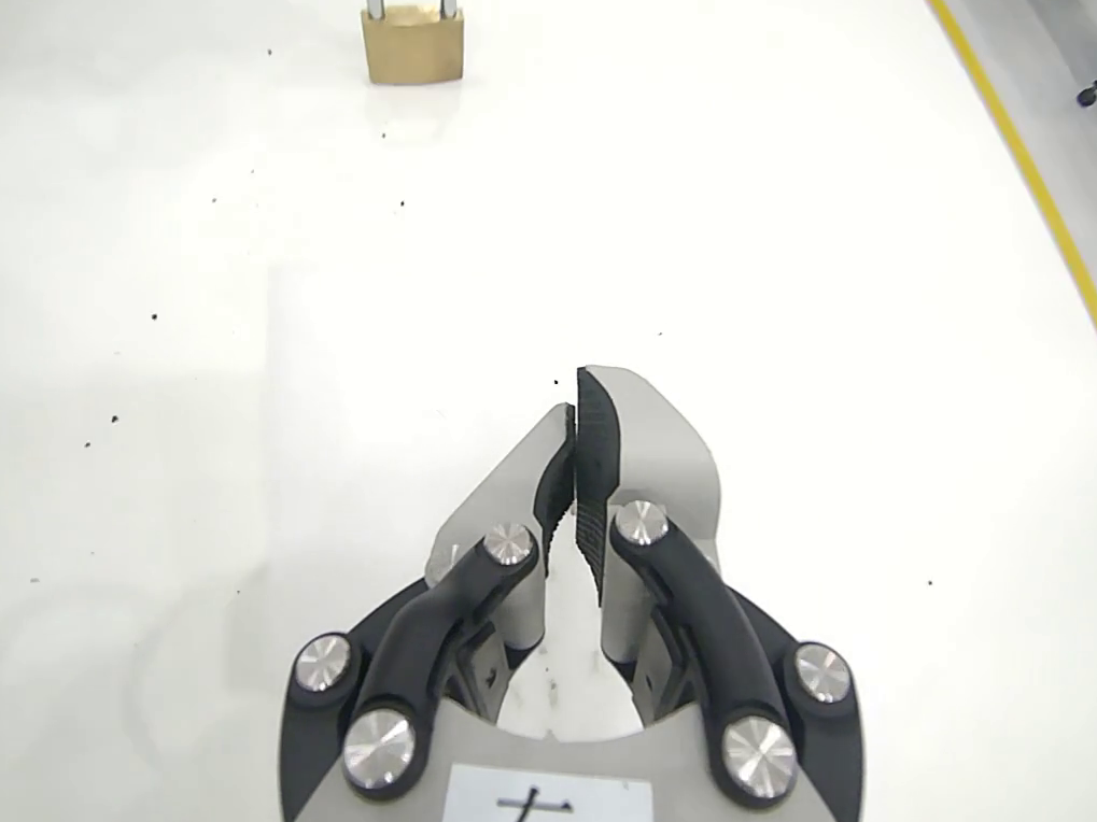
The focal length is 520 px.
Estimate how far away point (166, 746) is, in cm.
15.1
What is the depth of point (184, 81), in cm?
22.7
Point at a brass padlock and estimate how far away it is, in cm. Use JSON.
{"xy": [410, 42], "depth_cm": 22.9}
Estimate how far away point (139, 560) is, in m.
0.17
